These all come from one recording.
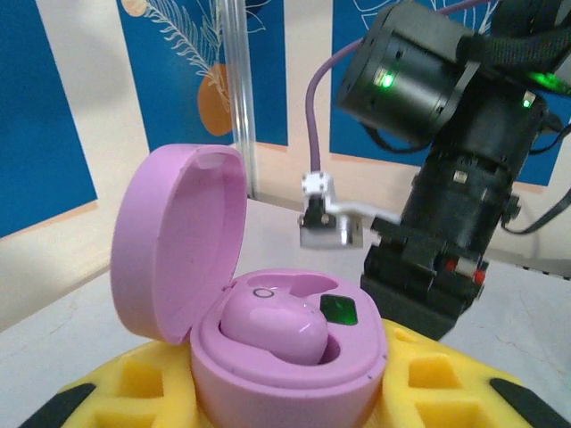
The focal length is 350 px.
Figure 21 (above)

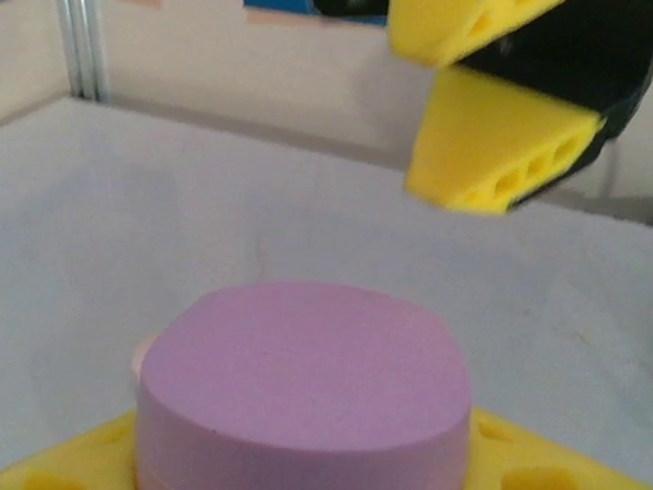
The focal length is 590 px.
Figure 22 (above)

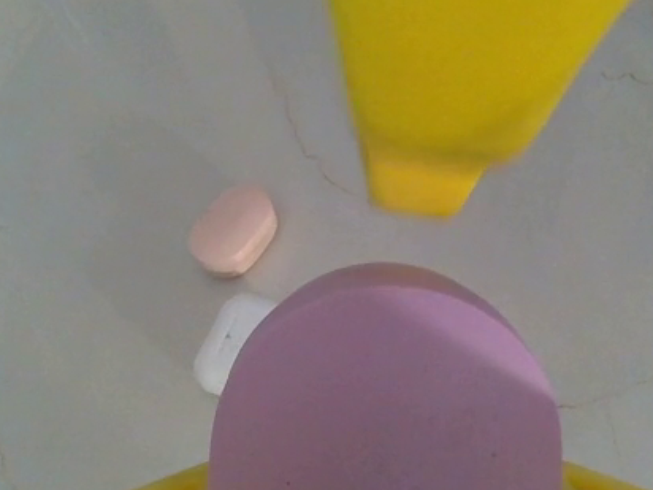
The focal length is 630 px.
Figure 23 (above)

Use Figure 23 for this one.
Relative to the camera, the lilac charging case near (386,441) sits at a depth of seven centimetres.
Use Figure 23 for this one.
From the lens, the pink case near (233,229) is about thirty-eight centimetres away.
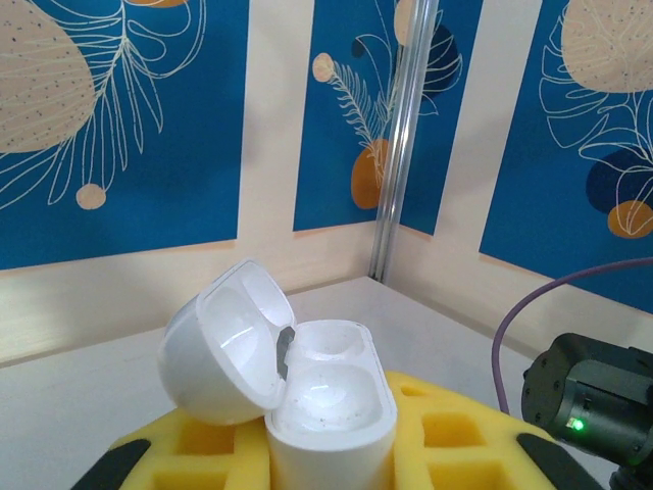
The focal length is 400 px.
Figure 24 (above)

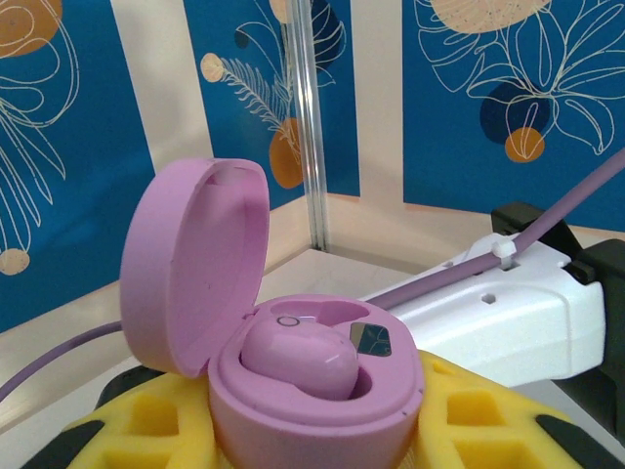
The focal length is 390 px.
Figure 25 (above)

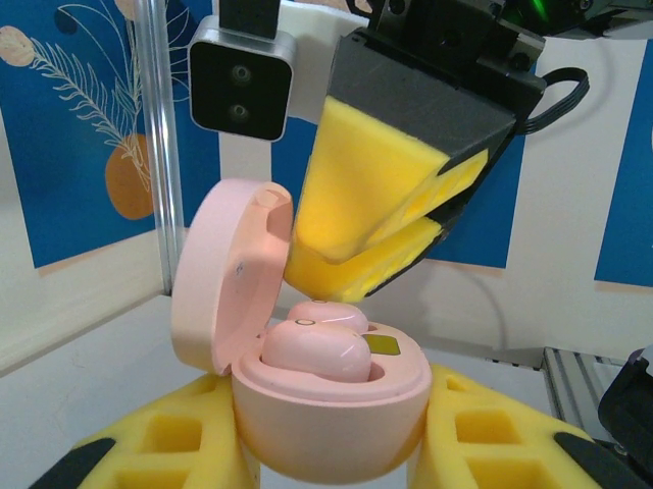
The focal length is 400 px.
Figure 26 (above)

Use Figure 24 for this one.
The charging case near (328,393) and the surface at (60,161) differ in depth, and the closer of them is the charging case near (328,393).
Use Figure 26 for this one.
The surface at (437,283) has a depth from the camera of sixty-nine centimetres.
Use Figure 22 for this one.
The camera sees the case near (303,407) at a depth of six centimetres.
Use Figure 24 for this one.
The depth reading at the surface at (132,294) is sixty-two centimetres.
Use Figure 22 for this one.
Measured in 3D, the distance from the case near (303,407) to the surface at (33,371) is thirty-seven centimetres.
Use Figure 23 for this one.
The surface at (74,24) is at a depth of fifty-seven centimetres.
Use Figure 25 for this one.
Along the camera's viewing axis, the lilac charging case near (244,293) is ten centimetres out.
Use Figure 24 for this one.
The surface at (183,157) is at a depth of sixty-one centimetres.
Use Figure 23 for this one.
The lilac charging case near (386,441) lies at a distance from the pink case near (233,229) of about thirty-two centimetres.
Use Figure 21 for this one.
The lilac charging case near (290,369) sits six centimetres from the camera.
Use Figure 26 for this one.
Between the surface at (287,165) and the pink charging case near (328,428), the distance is sixty-nine centimetres.
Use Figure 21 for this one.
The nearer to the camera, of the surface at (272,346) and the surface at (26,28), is the surface at (272,346).
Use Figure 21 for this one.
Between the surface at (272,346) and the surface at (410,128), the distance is eighteen centimetres.
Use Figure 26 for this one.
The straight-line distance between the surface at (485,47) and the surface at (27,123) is sixty-five centimetres.
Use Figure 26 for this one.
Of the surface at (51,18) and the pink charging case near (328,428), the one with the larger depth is the surface at (51,18).
